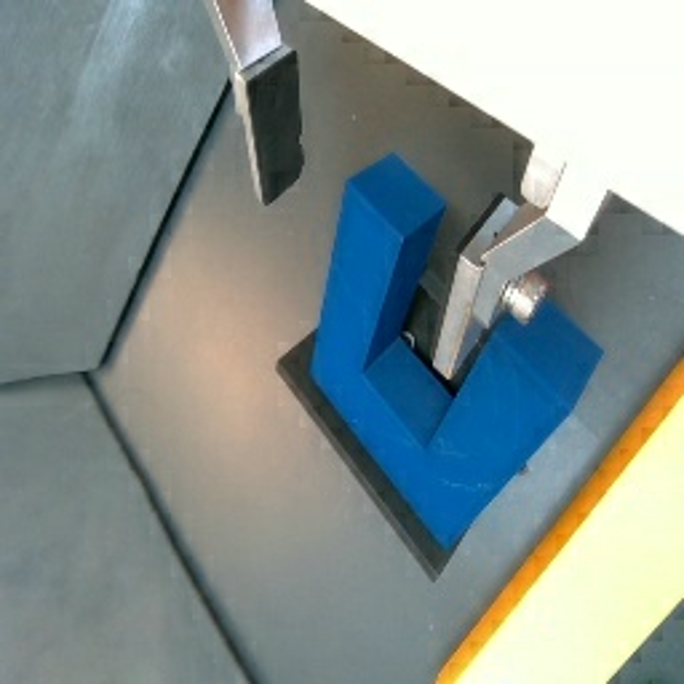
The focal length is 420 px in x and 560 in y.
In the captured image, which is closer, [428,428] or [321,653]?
[428,428]

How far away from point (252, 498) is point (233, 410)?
0.158 ft

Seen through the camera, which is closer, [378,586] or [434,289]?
[434,289]

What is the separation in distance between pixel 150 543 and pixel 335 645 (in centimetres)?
14.8

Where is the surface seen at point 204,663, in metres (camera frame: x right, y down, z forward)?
(-0.088, 0.163, 0.279)

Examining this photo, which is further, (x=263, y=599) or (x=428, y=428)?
(x=263, y=599)

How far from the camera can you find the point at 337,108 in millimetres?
268

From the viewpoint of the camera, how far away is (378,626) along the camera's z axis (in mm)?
248

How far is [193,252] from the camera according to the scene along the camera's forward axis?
316 millimetres

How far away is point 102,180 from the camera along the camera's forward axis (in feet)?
0.992

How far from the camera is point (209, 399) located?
1.005 ft

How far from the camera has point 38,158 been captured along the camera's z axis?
0.291 metres

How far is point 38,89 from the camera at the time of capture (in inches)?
10.93

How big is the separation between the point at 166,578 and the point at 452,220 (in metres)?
0.268

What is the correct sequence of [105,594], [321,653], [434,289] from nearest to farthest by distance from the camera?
1. [434,289]
2. [321,653]
3. [105,594]

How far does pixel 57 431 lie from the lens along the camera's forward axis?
0.335 metres

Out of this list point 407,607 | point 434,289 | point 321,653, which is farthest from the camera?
point 321,653

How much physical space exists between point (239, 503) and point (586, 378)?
0.230m

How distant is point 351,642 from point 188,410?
16.8cm

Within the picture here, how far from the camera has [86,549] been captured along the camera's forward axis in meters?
0.300

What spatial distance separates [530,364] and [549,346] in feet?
0.039

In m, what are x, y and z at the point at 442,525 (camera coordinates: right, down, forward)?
(0.051, 0.066, 0.198)

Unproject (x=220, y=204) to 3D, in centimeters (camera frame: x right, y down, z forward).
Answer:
(-8.4, -7.6, 30.6)
